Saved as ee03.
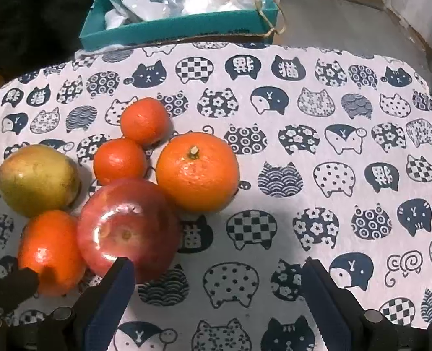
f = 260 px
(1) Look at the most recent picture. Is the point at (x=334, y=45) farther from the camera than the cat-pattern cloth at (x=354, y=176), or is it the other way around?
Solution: point at (x=334, y=45)
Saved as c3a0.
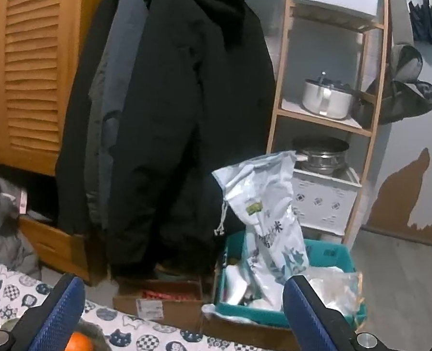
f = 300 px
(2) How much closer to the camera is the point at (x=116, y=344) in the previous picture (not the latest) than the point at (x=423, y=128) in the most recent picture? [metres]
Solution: 1.203
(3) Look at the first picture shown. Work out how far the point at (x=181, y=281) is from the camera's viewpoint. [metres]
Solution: 0.184
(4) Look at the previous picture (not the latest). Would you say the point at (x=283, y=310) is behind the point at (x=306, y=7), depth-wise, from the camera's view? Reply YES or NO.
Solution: NO
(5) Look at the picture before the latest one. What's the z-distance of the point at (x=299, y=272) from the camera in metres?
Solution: 0.183
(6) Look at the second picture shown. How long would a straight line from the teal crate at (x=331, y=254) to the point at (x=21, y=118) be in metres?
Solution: 1.025
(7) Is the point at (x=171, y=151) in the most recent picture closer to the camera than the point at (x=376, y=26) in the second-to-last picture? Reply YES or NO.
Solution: YES
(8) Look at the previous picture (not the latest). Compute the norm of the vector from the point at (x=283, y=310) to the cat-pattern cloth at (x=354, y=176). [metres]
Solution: 0.136
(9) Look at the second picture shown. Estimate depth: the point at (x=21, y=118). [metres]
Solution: 0.772
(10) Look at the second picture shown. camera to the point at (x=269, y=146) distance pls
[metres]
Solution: 0.804
